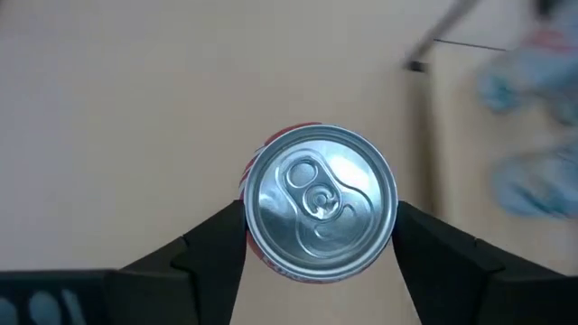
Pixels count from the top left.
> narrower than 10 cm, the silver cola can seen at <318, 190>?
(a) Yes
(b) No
a
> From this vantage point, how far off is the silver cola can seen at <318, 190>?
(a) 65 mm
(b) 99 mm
b
